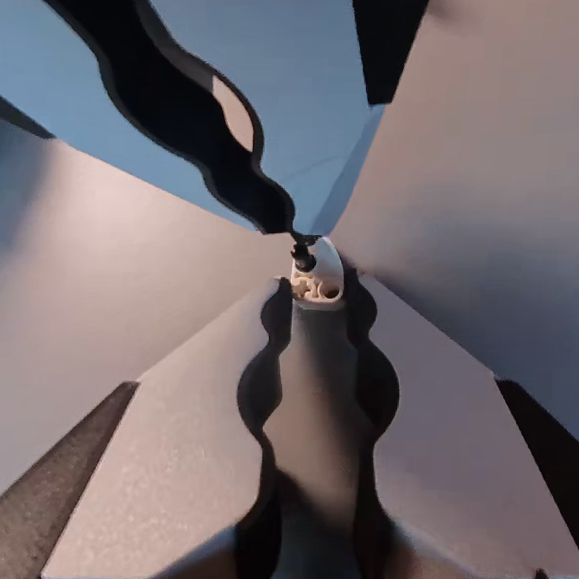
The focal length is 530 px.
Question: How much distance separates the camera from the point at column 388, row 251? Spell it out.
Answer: one hundred fifty-seven millimetres

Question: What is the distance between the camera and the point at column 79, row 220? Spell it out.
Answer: one hundred ninety millimetres

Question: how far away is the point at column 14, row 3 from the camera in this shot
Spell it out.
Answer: seventy-four millimetres

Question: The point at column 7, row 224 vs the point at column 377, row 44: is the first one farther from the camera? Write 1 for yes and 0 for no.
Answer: 1

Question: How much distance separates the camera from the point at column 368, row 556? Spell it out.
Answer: seventy-two millimetres

